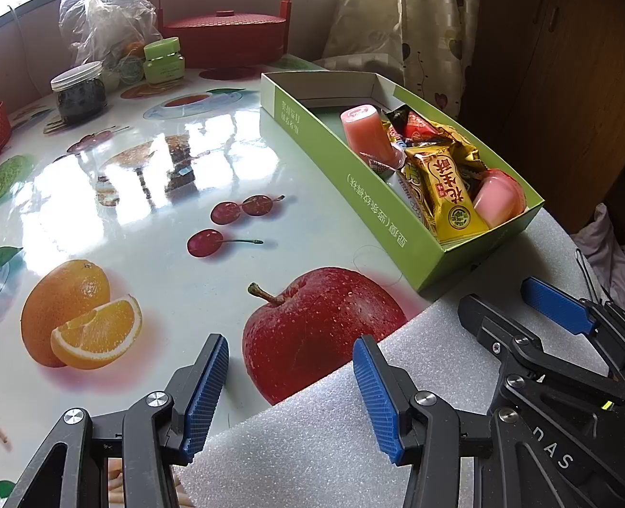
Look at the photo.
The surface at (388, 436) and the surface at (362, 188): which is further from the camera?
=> the surface at (362, 188)
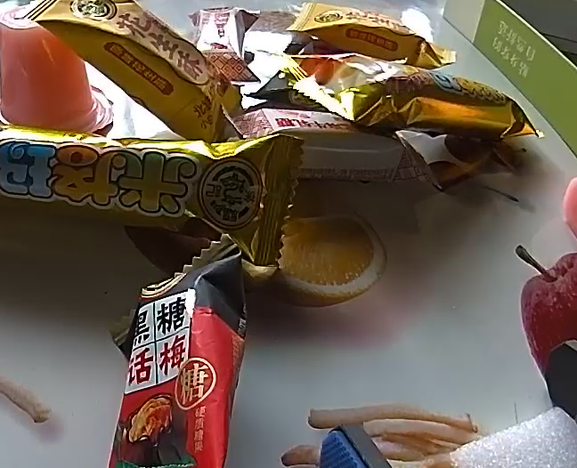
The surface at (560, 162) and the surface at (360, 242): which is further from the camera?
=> the surface at (560, 162)
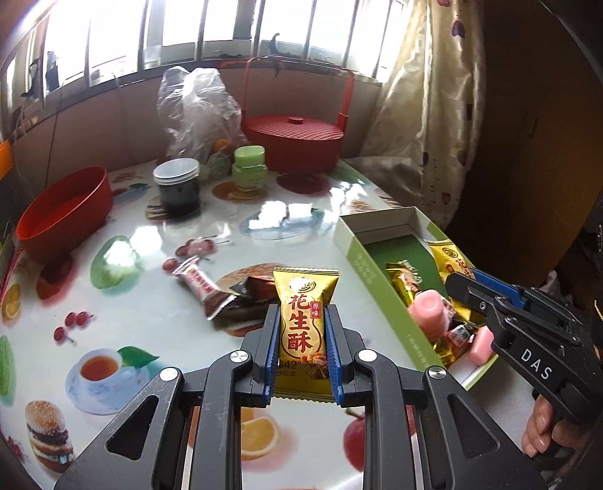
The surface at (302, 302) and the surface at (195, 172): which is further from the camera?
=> the surface at (195, 172)
